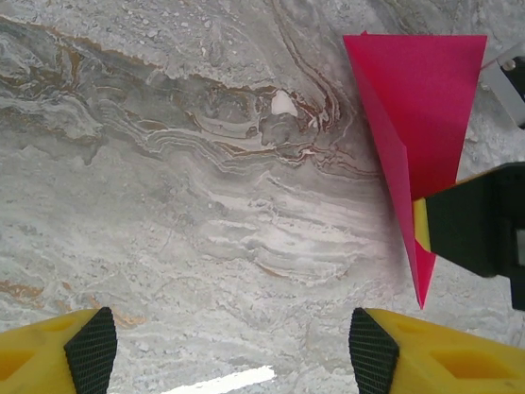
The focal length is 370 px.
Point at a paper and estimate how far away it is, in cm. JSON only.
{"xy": [416, 80], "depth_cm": 27.3}
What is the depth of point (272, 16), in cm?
25.9
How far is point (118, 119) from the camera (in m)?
0.20
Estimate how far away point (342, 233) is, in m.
0.27
